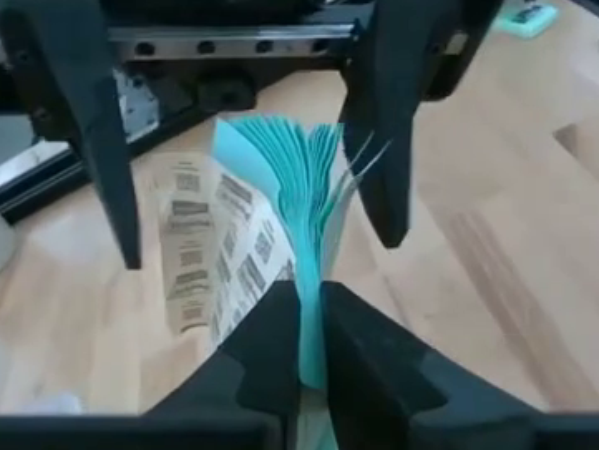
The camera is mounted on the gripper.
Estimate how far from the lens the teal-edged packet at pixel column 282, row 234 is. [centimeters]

11.8 centimeters

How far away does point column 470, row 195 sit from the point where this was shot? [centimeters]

37.1 centimeters

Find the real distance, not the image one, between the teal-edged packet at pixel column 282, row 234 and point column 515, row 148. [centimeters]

30.9 centimeters

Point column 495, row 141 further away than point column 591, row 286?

yes

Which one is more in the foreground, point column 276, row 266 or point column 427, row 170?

point column 276, row 266

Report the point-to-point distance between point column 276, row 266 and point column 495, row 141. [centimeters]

31.7 centimeters

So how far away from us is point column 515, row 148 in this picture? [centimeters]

38.1 centimeters

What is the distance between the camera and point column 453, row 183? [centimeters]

38.4 centimeters

